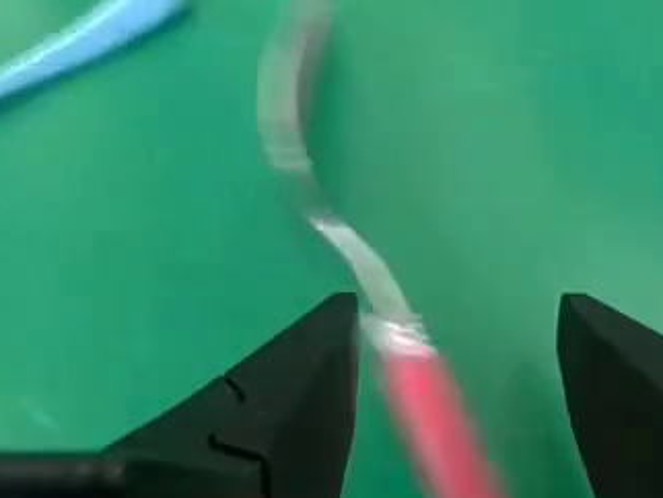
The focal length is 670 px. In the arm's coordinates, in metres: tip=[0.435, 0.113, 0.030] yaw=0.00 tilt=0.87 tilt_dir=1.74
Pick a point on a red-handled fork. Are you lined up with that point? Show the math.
Red-handled fork: pixel (423, 402)
Where the gripper would land if it went straight down: (483, 364)
Gap right in the picture: about -0.012 m
Gap up in the picture: about -0.007 m
Picture right, in the arm's axes = (cos(yaw), sin(yaw)) = (cos(0.00), sin(0.00)) = (1.000, 0.000)
Picture up, in the arm's axes = (-sin(yaw), cos(yaw)) = (0.000, 1.000)
Move = gap right * picture right + gap up * picture up = -0.012 * (1.000, 0.000) + (-0.007) * (0.000, 1.000) = (-0.012, -0.007) m
Target = tip + move = (0.435, 0.113) + (-0.012, -0.007) = (0.423, 0.106) m
Length of the move = sqrt((-0.012)^2 + (-0.007)^2) = 0.014 m
Lined up (within 0.02 m)? 0.014 < 0.02, so yes
